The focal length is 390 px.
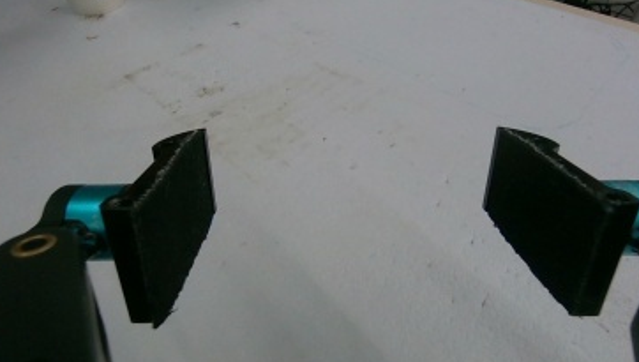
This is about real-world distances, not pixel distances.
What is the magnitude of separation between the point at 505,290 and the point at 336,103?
0.165 metres

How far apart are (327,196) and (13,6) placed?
0.439m

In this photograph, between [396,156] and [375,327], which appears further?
[396,156]

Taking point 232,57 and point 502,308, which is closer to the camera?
point 502,308

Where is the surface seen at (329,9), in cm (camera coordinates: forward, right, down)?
(39.0, 1.0, -17.6)

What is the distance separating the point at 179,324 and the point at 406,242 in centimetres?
11.5

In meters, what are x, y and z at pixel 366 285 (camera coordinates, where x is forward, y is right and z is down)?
(0.183, 0.022, 0.049)

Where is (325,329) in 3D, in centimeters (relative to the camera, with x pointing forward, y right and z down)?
(16.9, 0.3, 6.5)

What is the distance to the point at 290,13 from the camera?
1.264ft

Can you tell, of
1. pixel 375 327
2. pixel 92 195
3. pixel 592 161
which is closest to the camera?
pixel 92 195

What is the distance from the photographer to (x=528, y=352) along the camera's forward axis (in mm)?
161

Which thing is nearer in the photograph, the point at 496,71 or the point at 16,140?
the point at 16,140

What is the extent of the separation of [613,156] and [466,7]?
222 mm

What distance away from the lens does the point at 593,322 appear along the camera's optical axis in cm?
16.9

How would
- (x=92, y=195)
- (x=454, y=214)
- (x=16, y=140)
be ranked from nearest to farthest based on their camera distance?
(x=92, y=195), (x=454, y=214), (x=16, y=140)

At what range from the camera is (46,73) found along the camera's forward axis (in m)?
0.318

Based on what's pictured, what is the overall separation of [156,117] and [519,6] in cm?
36.6

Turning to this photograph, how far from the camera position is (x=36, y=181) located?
23.3 cm

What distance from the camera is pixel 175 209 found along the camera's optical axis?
8.7cm

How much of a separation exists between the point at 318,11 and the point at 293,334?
0.326 metres

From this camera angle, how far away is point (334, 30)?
0.357 m

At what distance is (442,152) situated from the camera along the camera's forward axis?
0.795 feet

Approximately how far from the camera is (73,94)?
29.6 cm
